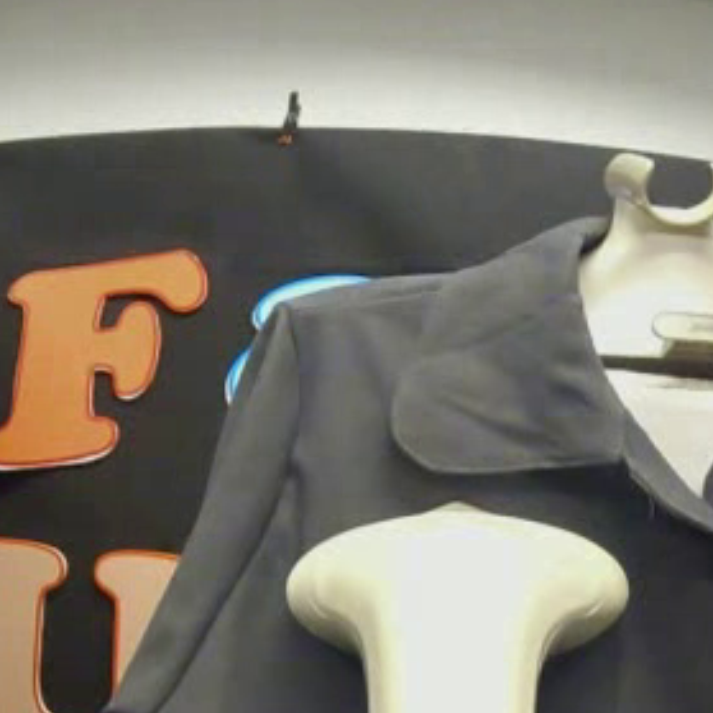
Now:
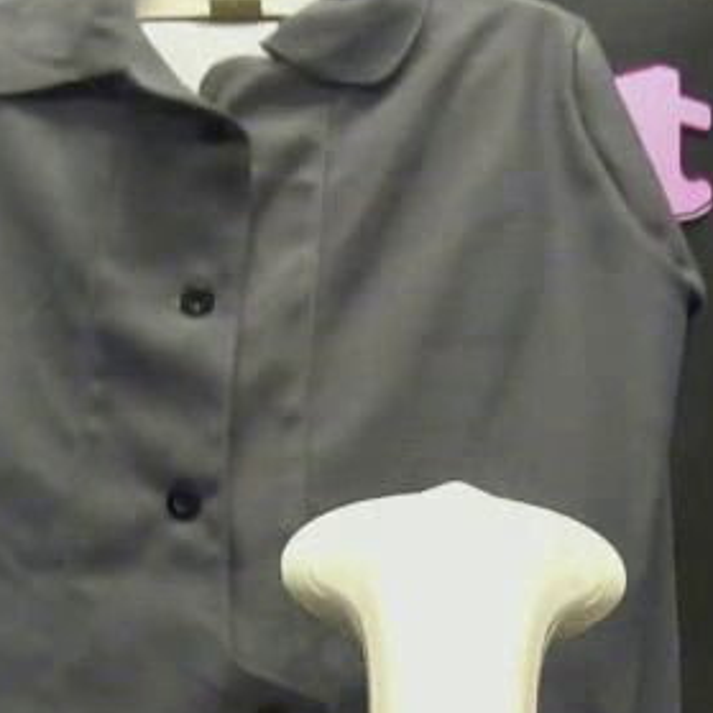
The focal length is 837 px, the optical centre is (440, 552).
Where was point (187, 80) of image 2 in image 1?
[689, 480]
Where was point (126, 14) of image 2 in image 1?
[590, 362]
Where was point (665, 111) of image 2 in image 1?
out of view
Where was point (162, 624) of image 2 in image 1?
out of view
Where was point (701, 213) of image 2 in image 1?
out of view
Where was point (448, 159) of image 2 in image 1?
out of view
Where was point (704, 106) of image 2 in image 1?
out of view
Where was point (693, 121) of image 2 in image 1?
out of view
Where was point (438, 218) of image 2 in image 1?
out of view
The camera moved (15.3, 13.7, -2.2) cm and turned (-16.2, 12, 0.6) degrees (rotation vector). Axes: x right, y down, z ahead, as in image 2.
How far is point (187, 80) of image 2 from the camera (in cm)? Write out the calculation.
Match in image 1: (689, 480)
Lens distortion: too large to triangulate
Depth ≈ 33.1 cm
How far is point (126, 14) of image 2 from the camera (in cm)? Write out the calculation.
Match in image 1: (590, 362)
Lens distortion: too large to triangulate
Depth ≈ 31.8 cm
